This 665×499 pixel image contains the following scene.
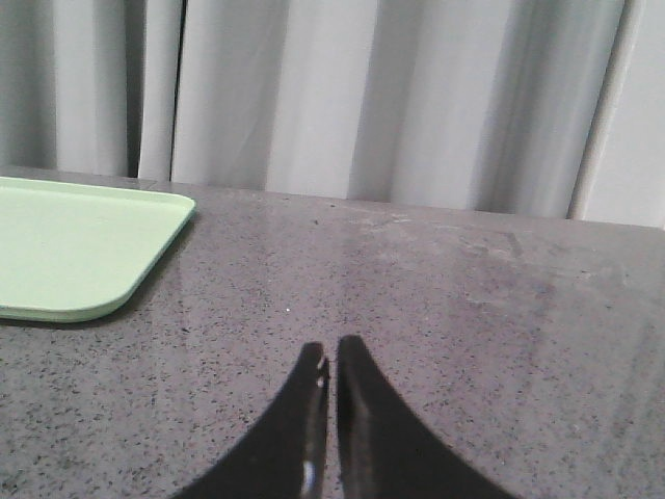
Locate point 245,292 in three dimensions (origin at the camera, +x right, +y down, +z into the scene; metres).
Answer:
(-0.063, 0.041, 0.384)

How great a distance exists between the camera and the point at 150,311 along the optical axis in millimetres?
344

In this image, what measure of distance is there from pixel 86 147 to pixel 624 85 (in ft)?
2.168

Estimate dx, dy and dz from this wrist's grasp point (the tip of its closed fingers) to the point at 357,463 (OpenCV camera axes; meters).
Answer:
(0.001, -0.001, -0.046)

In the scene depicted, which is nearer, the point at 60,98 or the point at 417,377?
the point at 417,377

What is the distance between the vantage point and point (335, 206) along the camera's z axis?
63.0 cm

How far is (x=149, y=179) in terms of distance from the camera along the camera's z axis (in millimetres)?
662

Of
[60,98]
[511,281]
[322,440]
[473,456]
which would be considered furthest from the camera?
[60,98]

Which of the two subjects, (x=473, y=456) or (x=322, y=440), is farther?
(x=473, y=456)

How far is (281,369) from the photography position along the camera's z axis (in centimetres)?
29.8

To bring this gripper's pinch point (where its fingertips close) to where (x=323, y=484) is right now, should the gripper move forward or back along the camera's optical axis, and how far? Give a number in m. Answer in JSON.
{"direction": "back", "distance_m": 0.046}

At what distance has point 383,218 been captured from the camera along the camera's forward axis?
1.971ft

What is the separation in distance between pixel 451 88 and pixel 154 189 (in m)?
0.383

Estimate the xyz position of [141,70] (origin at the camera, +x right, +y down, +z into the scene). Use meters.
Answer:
(-0.227, -0.202, 0.624)

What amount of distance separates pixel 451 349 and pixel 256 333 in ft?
0.422

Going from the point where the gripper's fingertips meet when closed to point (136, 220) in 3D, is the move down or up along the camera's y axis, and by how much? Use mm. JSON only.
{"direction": "up", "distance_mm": 48}

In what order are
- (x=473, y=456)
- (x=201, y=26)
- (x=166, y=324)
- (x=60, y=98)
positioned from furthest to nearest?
(x=60, y=98), (x=201, y=26), (x=166, y=324), (x=473, y=456)

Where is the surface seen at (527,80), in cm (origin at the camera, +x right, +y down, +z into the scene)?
(24.6, -19.5, 63.9)

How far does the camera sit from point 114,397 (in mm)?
261

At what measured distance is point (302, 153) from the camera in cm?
66.2

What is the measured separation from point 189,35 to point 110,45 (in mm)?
97

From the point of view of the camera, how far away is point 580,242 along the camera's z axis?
58.7 cm

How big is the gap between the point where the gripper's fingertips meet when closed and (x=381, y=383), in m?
0.027

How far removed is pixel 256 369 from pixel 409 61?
0.460 metres

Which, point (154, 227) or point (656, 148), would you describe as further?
point (656, 148)

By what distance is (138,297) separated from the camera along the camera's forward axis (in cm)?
36.0

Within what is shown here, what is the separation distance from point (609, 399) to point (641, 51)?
1.549 ft
